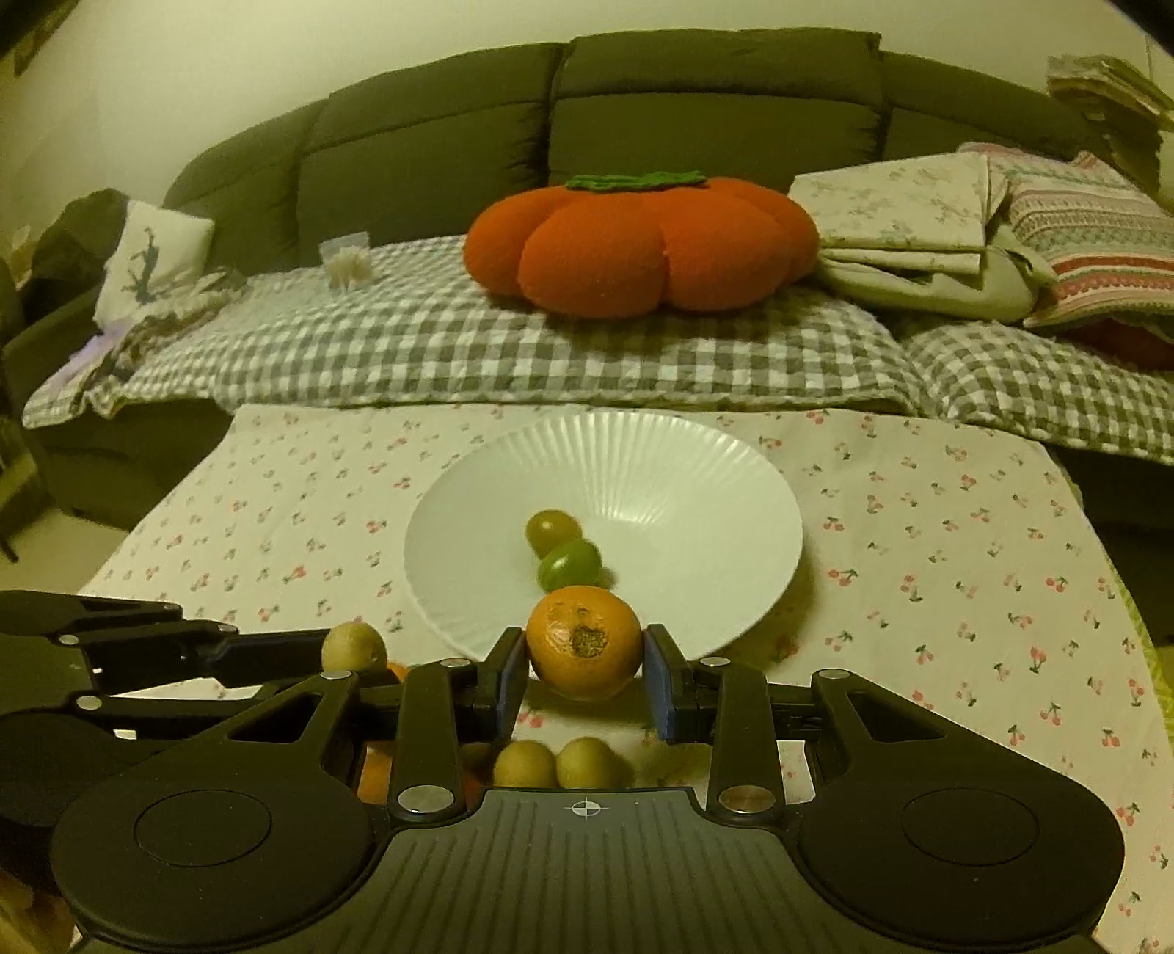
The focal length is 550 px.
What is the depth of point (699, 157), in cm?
75.8
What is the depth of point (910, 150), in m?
0.653
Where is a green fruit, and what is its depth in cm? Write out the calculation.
Position in the image: (572, 564)
Edge pixels: (538, 570), (601, 559)
Span in pixels = √((601 − 538)² + (570 − 559)²) = 64 px
Physical span ≈ 3.3 cm
Depth = focal length × physical span ÷ span in pixels = 550 × 3.3 ÷ 64 = 28.4 cm
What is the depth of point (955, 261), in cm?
43.7
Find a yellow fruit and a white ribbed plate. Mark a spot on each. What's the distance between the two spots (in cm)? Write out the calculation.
Yellow fruit: pixel (585, 641), depth ≈ 12.8 cm
White ribbed plate: pixel (695, 525), depth ≈ 31.3 cm
Difference across the image ≈ 6.6 cm
Depth difference = 31.3 − 12.8 = 18.5 cm
Straight-line distance = √(difference across the image² + depth difference²) = √(6.6² + 18.5²) = 19.6 cm
